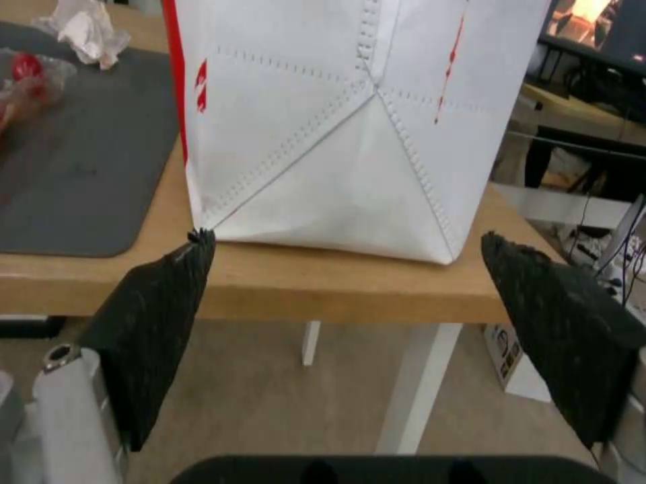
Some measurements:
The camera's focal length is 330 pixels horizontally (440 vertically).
When the spot at pixel (15,136) and the spot at pixel (620,100) are compared by camera distance, the farther is the spot at pixel (620,100).
The spot at pixel (302,201) lies at a distance from the spot at pixel (15,136) of about 26.6 cm.
From the lens, the spot at pixel (302,201) is about 22.5 cm away.
The distance of the spot at pixel (348,186) from the spot at pixel (57,444) is about 18.4 cm.
The distance from the camera to the spot at pixel (348,186) is 22.1 cm.
Of the spot at pixel (157,365) and the spot at pixel (57,444), the one sitting further away is the spot at pixel (157,365).
